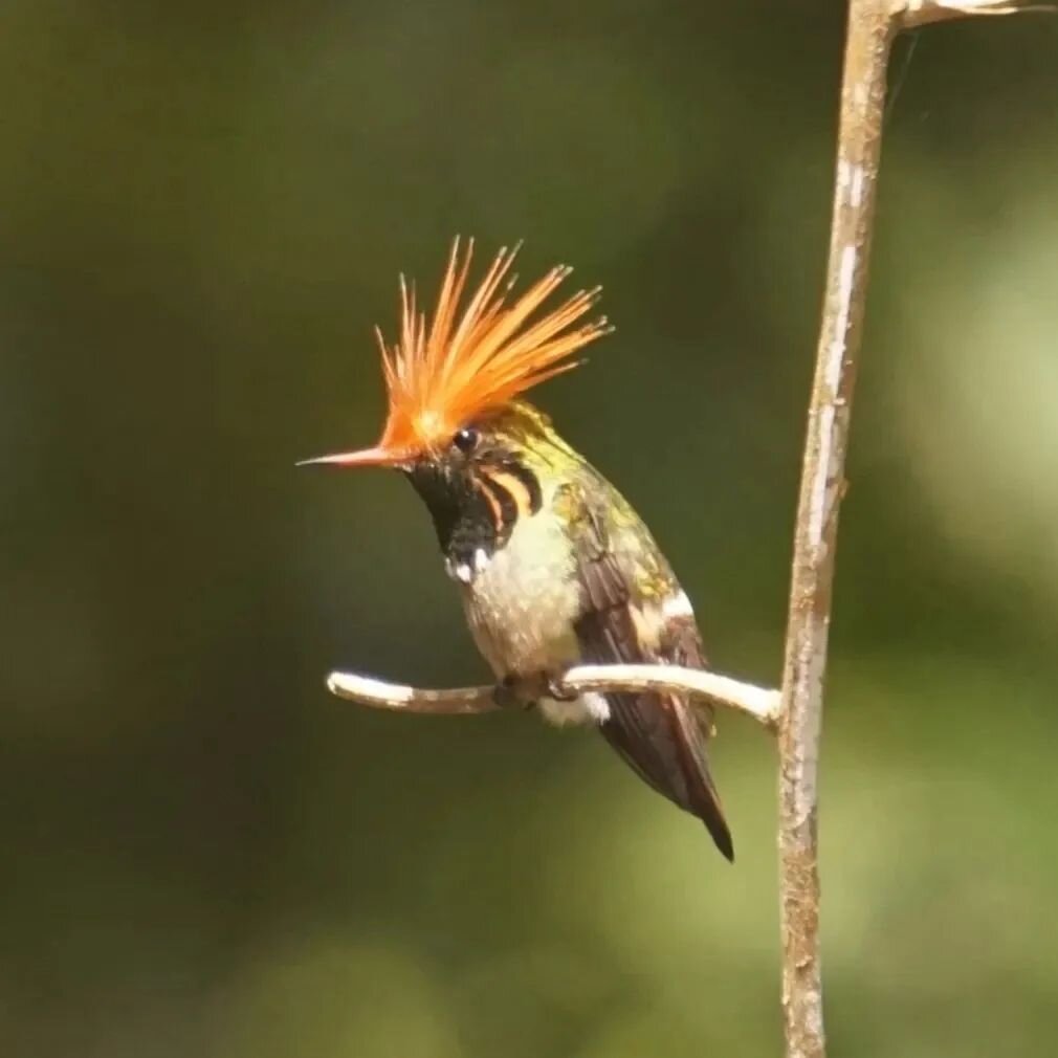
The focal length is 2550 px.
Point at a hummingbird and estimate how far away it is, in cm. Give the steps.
Position in the image: (541, 519)
Edges: (401, 278), (727, 857)
Apparent span = sqrt((727 - 401)**2 + (857 - 278)**2) = 664 px
Physical span ~ 6.7 cm
Depth = focal length * physical span / apparent span = 2550 * 6.7 / 664 = 25.7 cm
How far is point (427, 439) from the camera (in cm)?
24.4
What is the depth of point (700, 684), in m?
0.222
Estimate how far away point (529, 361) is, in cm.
24.2
